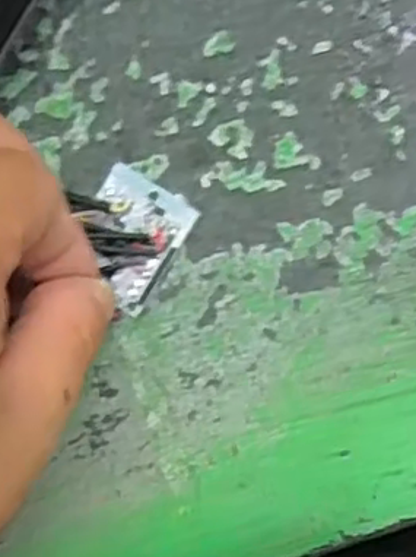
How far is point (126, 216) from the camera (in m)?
0.220
